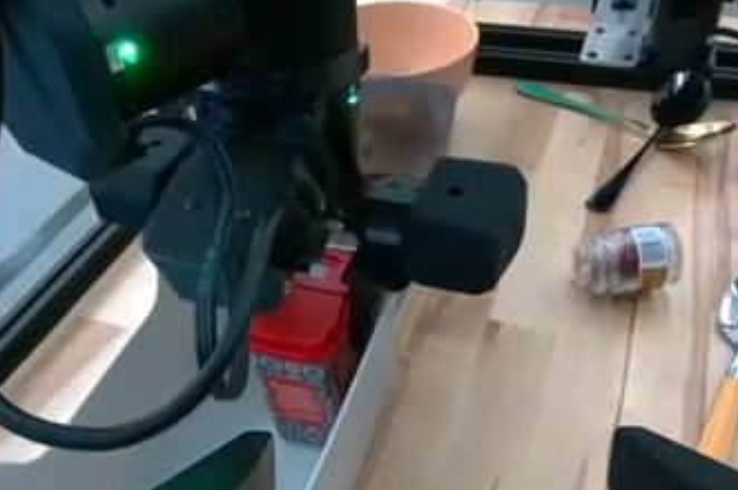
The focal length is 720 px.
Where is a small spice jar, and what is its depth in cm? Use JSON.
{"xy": [625, 259], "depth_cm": 44.5}
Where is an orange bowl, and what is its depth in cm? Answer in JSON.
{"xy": [406, 47], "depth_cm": 65.3}
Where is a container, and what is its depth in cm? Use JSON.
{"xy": [299, 353], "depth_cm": 33.1}
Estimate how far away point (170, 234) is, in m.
0.255
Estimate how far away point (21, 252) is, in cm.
206.2
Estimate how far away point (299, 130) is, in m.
0.264
